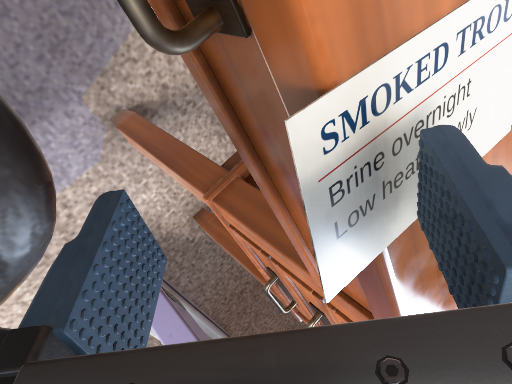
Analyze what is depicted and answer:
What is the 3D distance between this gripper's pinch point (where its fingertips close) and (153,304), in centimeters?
5.5

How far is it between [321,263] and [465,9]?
0.090 metres

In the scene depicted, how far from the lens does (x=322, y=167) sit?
0.103 metres

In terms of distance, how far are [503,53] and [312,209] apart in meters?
0.103

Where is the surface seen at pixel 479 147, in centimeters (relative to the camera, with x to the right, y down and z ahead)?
(9.8, -1.9, 16.5)

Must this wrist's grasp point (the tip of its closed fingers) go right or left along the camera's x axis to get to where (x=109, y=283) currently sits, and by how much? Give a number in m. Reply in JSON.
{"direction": "left", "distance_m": 0.049}

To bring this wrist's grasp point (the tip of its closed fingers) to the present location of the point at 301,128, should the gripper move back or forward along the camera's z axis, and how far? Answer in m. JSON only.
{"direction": "back", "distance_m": 0.039}

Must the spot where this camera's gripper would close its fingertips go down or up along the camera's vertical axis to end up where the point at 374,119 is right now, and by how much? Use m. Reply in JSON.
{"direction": "up", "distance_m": 0.025}

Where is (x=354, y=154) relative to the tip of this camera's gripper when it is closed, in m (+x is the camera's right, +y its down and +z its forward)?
(0.022, -0.015, -0.021)

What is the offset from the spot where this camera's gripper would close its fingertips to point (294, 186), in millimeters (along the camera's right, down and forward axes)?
(18, -7, 106)

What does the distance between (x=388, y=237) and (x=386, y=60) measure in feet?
0.229

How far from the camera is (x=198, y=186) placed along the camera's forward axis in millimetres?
561

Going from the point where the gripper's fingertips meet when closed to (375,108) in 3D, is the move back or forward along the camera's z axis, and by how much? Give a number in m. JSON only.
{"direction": "back", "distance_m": 0.024}

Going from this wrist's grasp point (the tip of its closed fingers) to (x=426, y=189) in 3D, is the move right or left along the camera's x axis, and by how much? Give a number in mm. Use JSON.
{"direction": "right", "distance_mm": 46}

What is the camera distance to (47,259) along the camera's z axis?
883 mm

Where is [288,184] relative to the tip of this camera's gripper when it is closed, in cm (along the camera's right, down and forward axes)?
(1.4, -0.9, 11.2)

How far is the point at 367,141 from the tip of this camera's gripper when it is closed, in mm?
38

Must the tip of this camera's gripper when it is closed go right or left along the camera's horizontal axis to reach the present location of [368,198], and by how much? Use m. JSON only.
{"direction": "right", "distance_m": 0.030}

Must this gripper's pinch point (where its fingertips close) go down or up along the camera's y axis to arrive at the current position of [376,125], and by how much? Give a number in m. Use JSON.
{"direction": "up", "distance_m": 0.023}

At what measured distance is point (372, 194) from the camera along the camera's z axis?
12.5cm
